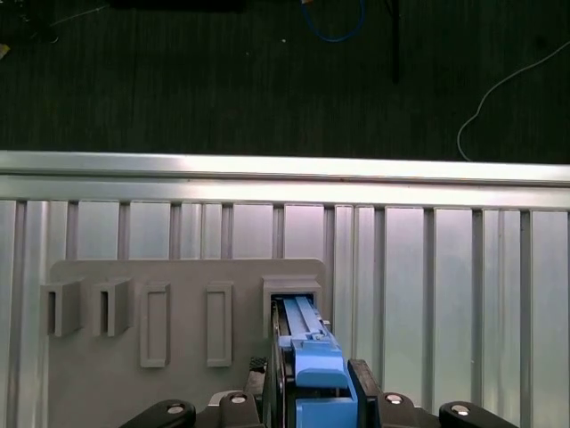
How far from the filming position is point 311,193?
27.7cm

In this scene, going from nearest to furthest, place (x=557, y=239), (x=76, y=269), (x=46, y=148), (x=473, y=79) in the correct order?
(x=76, y=269) < (x=557, y=239) < (x=46, y=148) < (x=473, y=79)

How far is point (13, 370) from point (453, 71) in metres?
1.295

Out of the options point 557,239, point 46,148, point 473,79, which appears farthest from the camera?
point 473,79

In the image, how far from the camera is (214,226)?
0.896 ft

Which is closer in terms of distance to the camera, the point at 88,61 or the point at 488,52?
the point at 88,61

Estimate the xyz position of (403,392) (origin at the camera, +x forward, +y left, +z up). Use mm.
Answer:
(273, -92, -136)

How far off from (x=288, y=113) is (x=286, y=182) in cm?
86.8

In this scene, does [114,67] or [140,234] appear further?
[114,67]

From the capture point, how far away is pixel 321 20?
1111 mm

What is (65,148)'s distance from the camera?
3.506ft

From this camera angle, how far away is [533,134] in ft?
3.738

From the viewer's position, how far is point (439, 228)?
279 millimetres

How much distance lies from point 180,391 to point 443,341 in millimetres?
205

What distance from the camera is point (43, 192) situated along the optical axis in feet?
0.883

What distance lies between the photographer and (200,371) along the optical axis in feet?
0.852

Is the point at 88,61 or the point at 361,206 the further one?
the point at 88,61

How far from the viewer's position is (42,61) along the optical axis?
1.076 meters

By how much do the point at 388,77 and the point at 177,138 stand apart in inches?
27.25

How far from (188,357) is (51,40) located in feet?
4.051

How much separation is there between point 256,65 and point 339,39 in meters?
0.280

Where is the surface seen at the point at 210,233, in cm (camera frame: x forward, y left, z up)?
(27.3, 5.8, -1.1)

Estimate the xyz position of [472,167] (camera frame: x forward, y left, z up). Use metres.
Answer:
(0.280, -0.150, 0.041)
